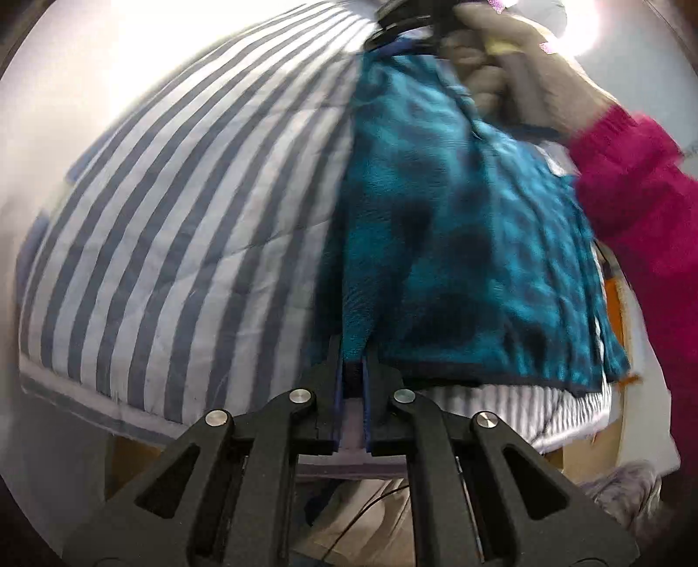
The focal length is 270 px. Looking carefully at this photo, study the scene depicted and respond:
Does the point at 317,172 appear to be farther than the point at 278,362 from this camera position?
Yes

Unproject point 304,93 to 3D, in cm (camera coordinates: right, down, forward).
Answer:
(-4.4, -18.2, 22.0)

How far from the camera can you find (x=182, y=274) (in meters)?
0.136

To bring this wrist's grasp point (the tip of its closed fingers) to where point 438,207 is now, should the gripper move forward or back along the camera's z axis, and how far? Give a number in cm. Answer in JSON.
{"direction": "forward", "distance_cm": 2.9}

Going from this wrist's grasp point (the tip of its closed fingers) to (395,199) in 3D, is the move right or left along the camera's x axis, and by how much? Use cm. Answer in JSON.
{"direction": "right", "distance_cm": 2.9}

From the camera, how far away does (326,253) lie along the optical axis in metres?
0.166

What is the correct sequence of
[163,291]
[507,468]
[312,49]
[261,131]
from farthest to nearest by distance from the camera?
[312,49]
[261,131]
[163,291]
[507,468]

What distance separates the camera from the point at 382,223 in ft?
0.488

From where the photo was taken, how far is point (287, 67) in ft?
0.743

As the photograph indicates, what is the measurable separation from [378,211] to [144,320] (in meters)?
0.150

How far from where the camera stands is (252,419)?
6.5 cm

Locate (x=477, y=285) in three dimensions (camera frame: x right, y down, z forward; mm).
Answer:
(83, 7, 157)

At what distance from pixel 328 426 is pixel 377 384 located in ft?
0.076

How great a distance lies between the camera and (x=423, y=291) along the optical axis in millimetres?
146

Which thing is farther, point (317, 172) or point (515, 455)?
point (317, 172)

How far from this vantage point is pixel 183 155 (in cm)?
15.3

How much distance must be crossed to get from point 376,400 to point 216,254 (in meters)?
0.126

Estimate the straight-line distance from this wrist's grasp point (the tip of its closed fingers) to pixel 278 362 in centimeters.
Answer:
4.2

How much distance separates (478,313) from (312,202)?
0.136m

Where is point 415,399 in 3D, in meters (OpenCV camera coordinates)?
(0.020, 0.038, 0.073)

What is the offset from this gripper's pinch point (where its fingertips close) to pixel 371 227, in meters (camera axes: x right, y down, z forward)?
(0.013, -0.061, 0.016)

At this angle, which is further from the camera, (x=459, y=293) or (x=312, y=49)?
(x=312, y=49)

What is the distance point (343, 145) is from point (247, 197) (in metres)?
0.097

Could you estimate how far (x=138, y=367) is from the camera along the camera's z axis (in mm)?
106

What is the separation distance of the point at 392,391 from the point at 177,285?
0.426 feet

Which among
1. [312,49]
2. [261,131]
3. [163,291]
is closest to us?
[163,291]

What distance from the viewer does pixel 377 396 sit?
0.078 meters
